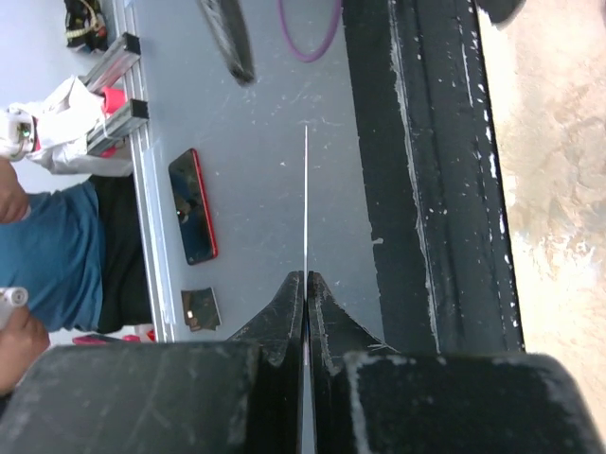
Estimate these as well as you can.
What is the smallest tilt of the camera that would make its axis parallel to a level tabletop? approx. 47°
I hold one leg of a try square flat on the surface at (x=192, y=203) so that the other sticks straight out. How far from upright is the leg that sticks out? approx. 1°
